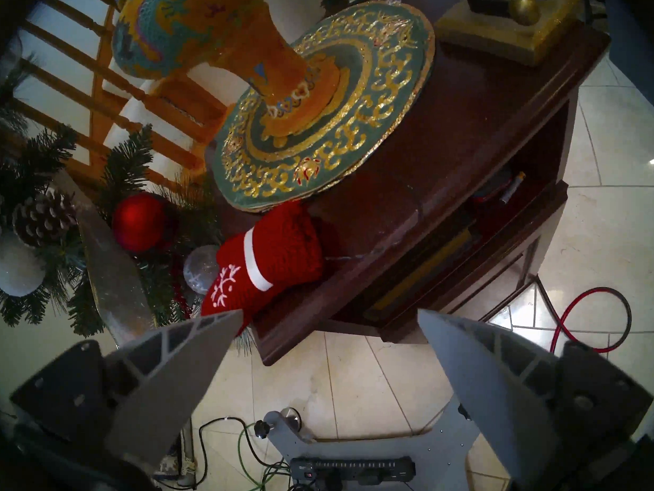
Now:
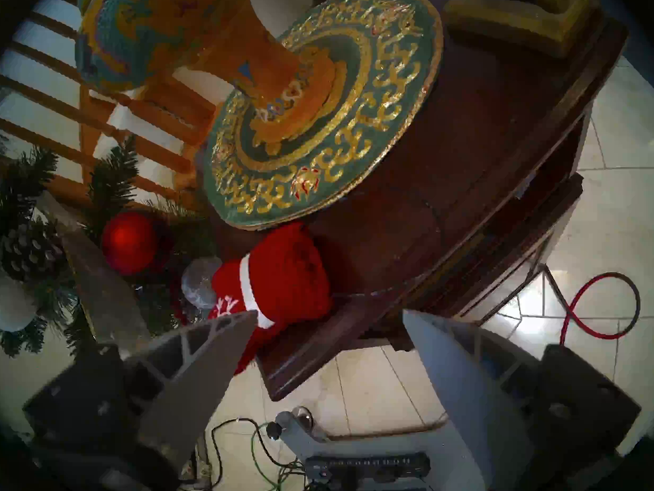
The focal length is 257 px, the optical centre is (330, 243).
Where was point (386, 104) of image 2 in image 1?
[381, 105]
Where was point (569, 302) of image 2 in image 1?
[560, 315]
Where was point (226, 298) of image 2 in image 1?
[229, 267]
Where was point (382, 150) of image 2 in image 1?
[375, 143]
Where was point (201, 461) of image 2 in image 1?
[187, 458]
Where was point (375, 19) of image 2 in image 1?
[377, 32]
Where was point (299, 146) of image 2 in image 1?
[303, 140]
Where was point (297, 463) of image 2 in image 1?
[283, 464]
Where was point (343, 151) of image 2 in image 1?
[341, 144]
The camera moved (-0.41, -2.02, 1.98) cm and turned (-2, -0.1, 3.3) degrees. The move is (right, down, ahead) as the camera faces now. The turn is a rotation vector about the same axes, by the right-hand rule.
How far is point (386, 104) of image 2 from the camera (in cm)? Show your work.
Same point in image 1: (381, 105)
Lens distortion: small
With the camera's turn undone = (381, 105) rotated by (2, 0.1, -3.3) degrees = (374, 90)
Shift in y = 90 - 104 = -14 px
Pixels from centre = 90 - 243 = -153 px
Depth = (focal length * move down - pixels from centre * move ahead) / shift = (257 * (-2.02) - (-153) * 1.98) / (-14) = (-519.14 - (-302.94)) / (-14) = -216.2 / (-14) = 15.4 cm
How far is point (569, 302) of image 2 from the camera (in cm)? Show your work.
Same point in image 1: (560, 315)
Lens distortion: too large to triangulate
Estimated depth ~ 54.7 cm
